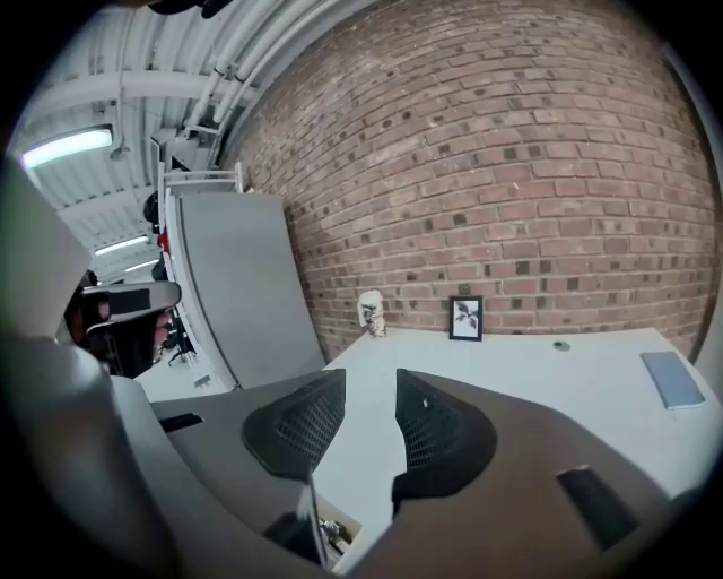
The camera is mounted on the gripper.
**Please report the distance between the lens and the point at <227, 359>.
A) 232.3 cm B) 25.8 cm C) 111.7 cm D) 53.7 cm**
D

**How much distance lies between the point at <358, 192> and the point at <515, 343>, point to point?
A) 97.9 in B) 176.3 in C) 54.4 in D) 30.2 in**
D

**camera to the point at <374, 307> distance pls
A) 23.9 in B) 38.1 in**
A

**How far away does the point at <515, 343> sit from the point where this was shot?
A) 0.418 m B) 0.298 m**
A

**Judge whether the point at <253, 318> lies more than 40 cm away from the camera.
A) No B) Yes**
B

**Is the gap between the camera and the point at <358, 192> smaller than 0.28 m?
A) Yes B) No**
B

